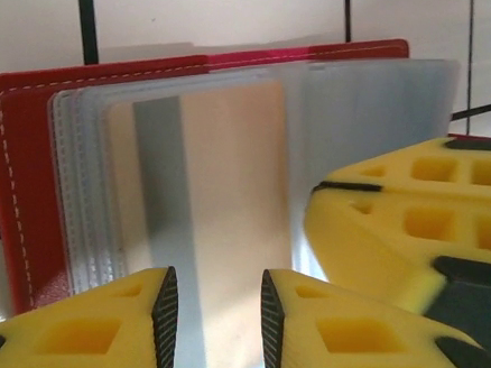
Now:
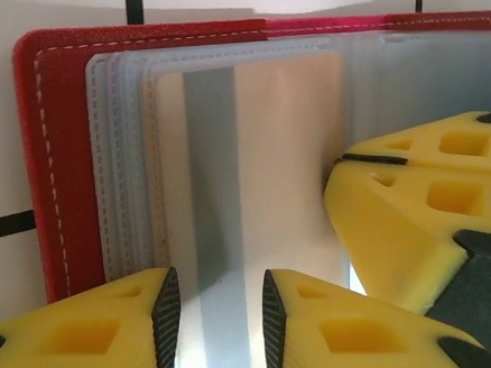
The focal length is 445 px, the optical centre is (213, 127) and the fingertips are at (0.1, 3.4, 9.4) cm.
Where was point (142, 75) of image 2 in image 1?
[94, 106]
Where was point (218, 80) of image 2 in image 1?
[167, 109]
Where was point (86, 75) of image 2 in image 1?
[50, 109]
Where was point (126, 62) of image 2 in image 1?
[87, 96]
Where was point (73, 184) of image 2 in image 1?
[33, 203]
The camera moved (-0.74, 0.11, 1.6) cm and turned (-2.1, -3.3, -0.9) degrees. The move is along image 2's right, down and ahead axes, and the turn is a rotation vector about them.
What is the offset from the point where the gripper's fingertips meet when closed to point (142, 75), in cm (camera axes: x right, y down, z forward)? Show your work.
Match in image 1: (94, 106)
Lens distortion: small
Corrected for the turn = (94, 106) rotated by (2.1, 3.3, 0.9) degrees = (121, 88)
Disparity in x = 121 - 142 = -21 px
Pixels from centre = 121 - 213 = -92 px
Depth = (focal length * move right - pixels from centre * move ahead) / disparity = (445 * (-0.74) - (-92) * 1.6) / (-21) = (-329.3 - (-147.2)) / (-21) = -182.1 / (-21) = 8.7 cm
Right of the camera = (x - centre x) * depth / focal length = (142 - 213) * 8.7 / 445 = -1.4 cm
Down from the camera = (y - centre y) * depth / focal length = (75 - 127) * 8.7 / 445 = -1.0 cm
From the fingertips = (right, down, depth) - fingertips = (-1.4, -1.0, 8.7) - (0.1, 3.4, 9.4) = (-1.5, -4.4, -0.7) cm
Between the fingers? no
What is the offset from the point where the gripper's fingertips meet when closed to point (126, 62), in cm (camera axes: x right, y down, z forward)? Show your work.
Match in image 1: (87, 96)
Lens distortion: small
Corrected for the turn = (87, 96) rotated by (2.1, 3.3, 0.9) degrees = (115, 78)
Disparity in y = 78 - 62 = 16 px
Pixels from centre = 78 - 127 = -49 px
Depth = (focal length * move down - pixels from centre * move ahead) / disparity = (445 * 0.11 - (-49) * 1.6) / 16 = (48.95 - (-78.4)) / 16 = 127.35 / 16 = 8.0 cm
Right of the camera = (x - centre x) * depth / focal length = (126 - 213) * 8.0 / 445 = -1.6 cm
Down from the camera = (y - centre y) * depth / focal length = (62 - 127) * 8.0 / 445 = -1.2 cm
From the fingertips = (right, down, depth) - fingertips = (-1.6, -1.2, 8.0) - (0.1, 3.4, 9.4) = (-1.7, -4.6, -1.4) cm
Between the fingers? no
